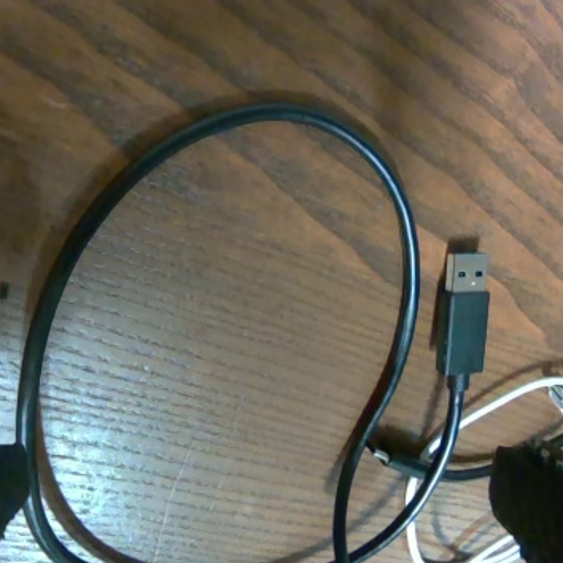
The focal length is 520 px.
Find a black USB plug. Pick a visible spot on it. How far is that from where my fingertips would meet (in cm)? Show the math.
Where the fingertips would meet: at (257, 470), depth ~ 9.5 cm
Black USB plug: at (465, 302), depth ~ 16.5 cm
Ahead = object depth - fingertip depth = 16.5 - 9.5 = 7.0 cm
Right of the fingertips ~ 6.6 cm
Down from the fingertips ~ -2.9 cm
Distance = sqrt(ahead**2 + right**2 + down**2) = sqrt(7.0**2 + 6.6**2 + (-2.9)**2) = 10.0 cm
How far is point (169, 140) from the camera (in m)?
0.123
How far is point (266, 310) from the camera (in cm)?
15.0
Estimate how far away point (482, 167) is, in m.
0.160
